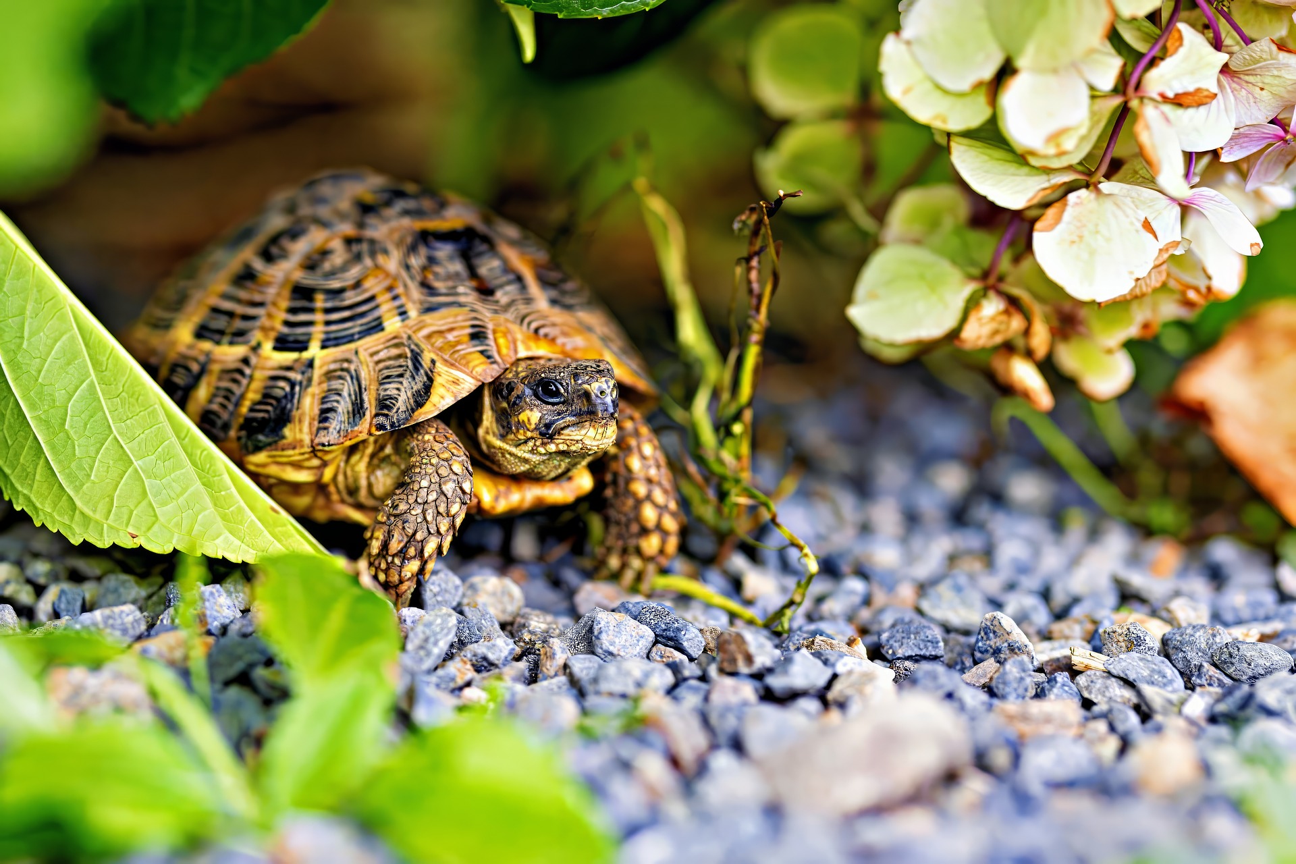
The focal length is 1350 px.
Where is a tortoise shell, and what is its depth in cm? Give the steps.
Position in the image: (360, 318)
Edges: (127, 345), (586, 290)
Size in the image = sqrt((586 - 127)**2 + (345 - 290)**2) = 462 px
Physical size ~ 13.8 cm
Distance = focal length * physical size / size in the image = 1350 * 13.8 / 462 = 40.3 cm
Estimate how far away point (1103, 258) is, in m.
0.33
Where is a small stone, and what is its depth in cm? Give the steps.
Position in the image: (870, 758)
Edges: (774, 786), (966, 730)
Size in the image = sqrt((966 - 774)**2 + (786 - 730)**2) = 200 px
Physical size ~ 3.7 cm
Distance = focal length * physical size / size in the image = 1350 * 3.7 / 200 = 25.0 cm
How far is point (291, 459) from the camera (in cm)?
37.7
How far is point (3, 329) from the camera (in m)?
0.34
